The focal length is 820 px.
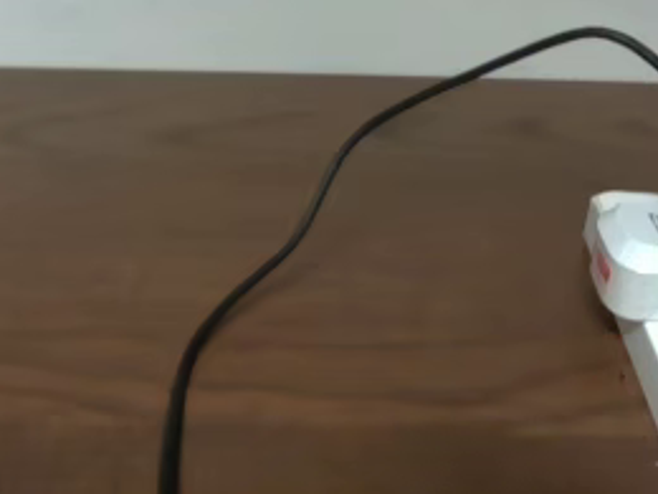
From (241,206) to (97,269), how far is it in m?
0.088

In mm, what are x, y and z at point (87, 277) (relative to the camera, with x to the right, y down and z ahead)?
(-118, 15, 415)

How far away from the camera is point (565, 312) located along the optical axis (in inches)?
14.95

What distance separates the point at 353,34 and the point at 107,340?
320 millimetres

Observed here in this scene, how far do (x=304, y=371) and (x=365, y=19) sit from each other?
324mm

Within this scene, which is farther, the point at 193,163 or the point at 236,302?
the point at 193,163

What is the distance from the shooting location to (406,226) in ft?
1.457

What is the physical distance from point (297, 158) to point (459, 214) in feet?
0.375

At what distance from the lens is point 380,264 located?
1.363ft

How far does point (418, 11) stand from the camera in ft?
1.917

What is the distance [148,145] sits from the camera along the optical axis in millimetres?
527

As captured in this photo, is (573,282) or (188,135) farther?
(188,135)

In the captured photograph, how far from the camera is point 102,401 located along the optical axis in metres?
0.343

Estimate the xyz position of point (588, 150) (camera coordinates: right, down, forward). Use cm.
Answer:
(16.6, -6.1, 51.2)

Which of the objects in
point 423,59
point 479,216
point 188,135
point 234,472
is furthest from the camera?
point 423,59

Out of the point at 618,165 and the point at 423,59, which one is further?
the point at 423,59

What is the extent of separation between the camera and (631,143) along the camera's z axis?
51.7 cm

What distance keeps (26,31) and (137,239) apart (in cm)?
26.1

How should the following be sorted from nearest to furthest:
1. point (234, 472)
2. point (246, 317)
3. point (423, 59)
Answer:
point (234, 472)
point (246, 317)
point (423, 59)

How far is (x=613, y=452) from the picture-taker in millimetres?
310

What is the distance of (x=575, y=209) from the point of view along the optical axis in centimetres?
45.4

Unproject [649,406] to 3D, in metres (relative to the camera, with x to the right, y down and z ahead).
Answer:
(0.131, 0.065, 0.328)

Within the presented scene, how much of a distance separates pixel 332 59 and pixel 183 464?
37.3 cm
